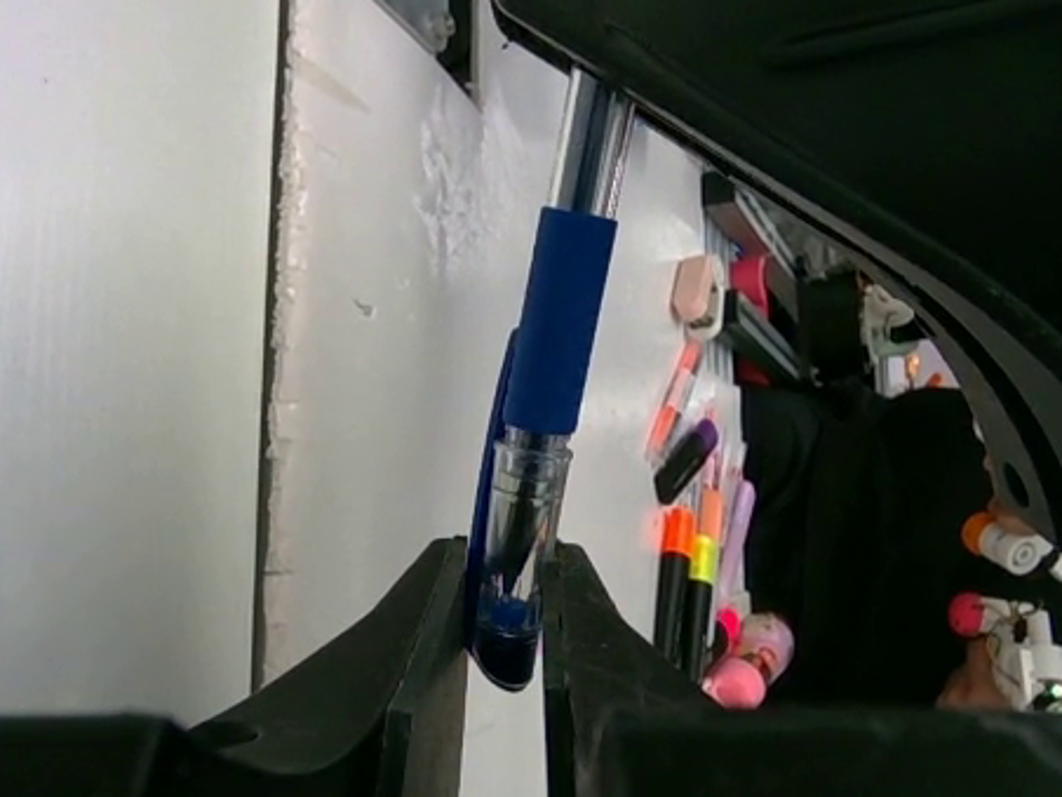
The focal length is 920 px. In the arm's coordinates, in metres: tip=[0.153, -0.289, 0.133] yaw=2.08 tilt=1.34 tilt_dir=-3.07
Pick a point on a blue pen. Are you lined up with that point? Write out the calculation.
Blue pen: pixel (525, 461)
Where the gripper would land if lowered vertically: (500, 564)
Gap right in the image ≈ -0.024 m (measured parallel to the ground, though from here the point appears right of the landing spot)
Gap up in the image ≈ 0.011 m
Image right, in the arm's axes = (cos(yaw), sin(yaw)) = (cos(2.08), sin(2.08)) = (-0.487, 0.873)
Image up, in the arm's axes = (-sin(yaw), cos(yaw)) = (-0.873, -0.487)
Move = gap right × image right + gap up × image up = -0.024 × (-0.487, 0.873) + 0.011 × (-0.873, -0.487) = (0.002, -0.026) m
New position = tip + move = (0.153, -0.289) + (0.002, -0.026) = (0.155, -0.315) m
Length of the move = √(0.002² + (-0.026)²) = 0.026 m
Lined up (within 0.02 m)? 0.026 ≥ 0.02, so no
